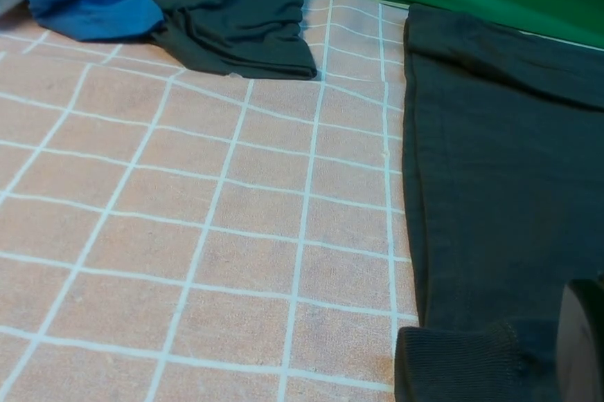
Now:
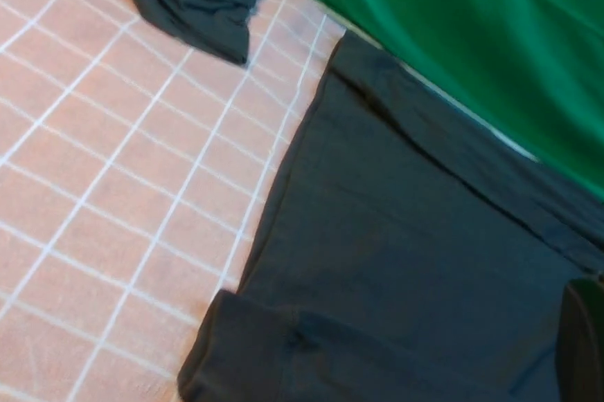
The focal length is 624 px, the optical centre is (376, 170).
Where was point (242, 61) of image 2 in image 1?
[313, 74]
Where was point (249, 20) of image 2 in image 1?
[303, 34]
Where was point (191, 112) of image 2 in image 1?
[278, 143]
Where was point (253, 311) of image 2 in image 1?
[452, 345]
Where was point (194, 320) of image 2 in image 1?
[383, 384]
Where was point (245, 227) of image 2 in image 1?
[394, 247]
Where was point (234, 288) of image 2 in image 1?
[415, 325]
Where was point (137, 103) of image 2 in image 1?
[215, 153]
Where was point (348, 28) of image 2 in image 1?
[409, 7]
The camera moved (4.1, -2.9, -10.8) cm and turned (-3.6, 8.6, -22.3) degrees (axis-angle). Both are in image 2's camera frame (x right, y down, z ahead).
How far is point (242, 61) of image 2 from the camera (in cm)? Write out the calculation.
In image 1: (313, 74)
Lens distortion: small
Without the rotation = (313, 74) rotated by (3.6, -8.6, 22.3) degrees = (268, -4)
Disparity in y = -4 - 61 = -65 px
Pixels from centre = -4 - 170 = -174 px
Depth = (focal length * move down - pixels from centre * move ahead) / disparity = (624 * (-2.9) - (-174) * (-10.8)) / (-65) = (-1809.6 - 1879.2) / (-65) = -3688.8 / (-65) = 56.8 cm
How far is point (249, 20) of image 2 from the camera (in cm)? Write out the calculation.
In image 1: (303, 34)
Lens distortion: small
Without the rotation = (303, 34) rotated by (3.6, -8.6, 22.3) degrees = (274, -47)
Disparity in y = -47 - 20 = -67 px
Pixels from centre = -47 - 170 = -217 px
Depth = (focal length * move down - pixels from centre * move ahead) / disparity = (624 * (-2.9) - (-217) * (-10.8)) / (-67) = (-1809.6 - 2343.6) / (-67) = -4153.2 / (-67) = 62.0 cm
